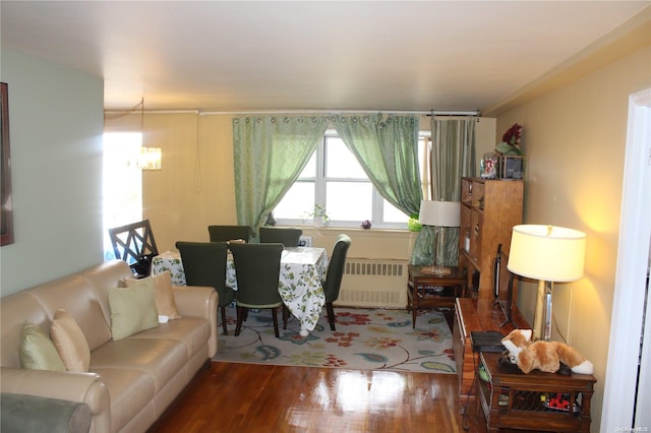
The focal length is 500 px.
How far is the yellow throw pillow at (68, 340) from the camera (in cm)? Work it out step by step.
Edge pixels: (55, 311), (85, 372)
Physical span ≈ 38.1 cm
Apparent span = √((85 − 55)² + (372 − 311)²) = 68 px
Depth = focal length × physical span ÷ apparent span = 500 × 38.1 ÷ 68 = 280.1 cm
